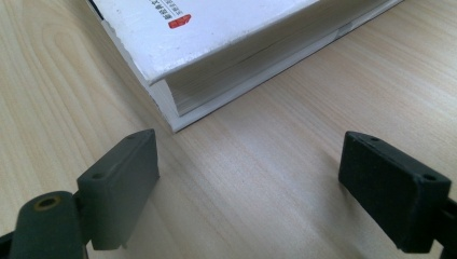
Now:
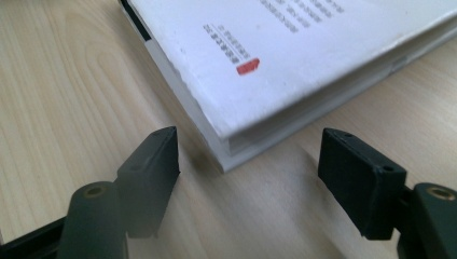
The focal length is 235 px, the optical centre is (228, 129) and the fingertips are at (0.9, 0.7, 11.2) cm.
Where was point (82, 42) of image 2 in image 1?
[39, 24]
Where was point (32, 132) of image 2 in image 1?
out of view
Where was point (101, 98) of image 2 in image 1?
[57, 74]
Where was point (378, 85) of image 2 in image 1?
[325, 49]
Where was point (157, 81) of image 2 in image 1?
[112, 55]
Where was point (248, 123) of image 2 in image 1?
[174, 68]
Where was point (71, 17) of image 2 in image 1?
[28, 2]
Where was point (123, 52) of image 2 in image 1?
[80, 31]
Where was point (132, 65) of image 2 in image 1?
[88, 42]
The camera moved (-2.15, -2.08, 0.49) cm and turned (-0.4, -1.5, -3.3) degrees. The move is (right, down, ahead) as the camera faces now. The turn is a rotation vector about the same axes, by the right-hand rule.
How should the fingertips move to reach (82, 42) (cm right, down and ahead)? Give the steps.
In image 1: (39, 24)
Lens distortion: small
With the camera's turn undone = (39, 24) rotated by (0.4, 1.5, 3.3) degrees = (55, 14)
Shift in y = 14 - 42 = -28 px
Pixels from centre = 14 - 129 = -115 px
Depth = (focal length * move down - pixels from centre * move ahead) / shift = (235 * (-2.08) - (-115) * 0.49) / (-28) = (-488.8 - (-56.35)) / (-28) = -432.45 / (-28) = 15.4 cm
Right of the camera = (x - centre x) * depth / focal length = (82 - 228) * 15.4 / 235 = -9.6 cm
Down from the camera = (y - centre y) * depth / focal length = (42 - 129) * 15.4 / 235 = -5.7 cm
From the fingertips = (right, down, depth) - fingertips = (-9.6, -5.7, 15.4) - (0.9, 0.7, 11.2) = (-10.5, -6.4, 4.2) cm
Is that point where the fingertips would close? no
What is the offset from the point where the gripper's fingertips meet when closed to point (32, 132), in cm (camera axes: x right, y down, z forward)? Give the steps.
In image 1: out of view, so can't triangulate
Estimated depth ≈ 12.0 cm
Right of the camera = (x - centre x) * depth / focal length = (32 - 228) * 12.0 / 235 = -10.0 cm
Down from the camera = (y - centre y) * depth / focal length = (132 - 129) * 12.0 / 235 = 0.2 cm
From the fingertips = (right, down, depth) - fingertips = (-10.0, 0.2, 12.0) - (0.9, 0.7, 11.2) = (-10.9, -0.5, 0.8) cm
Is that point where the fingertips would close? no
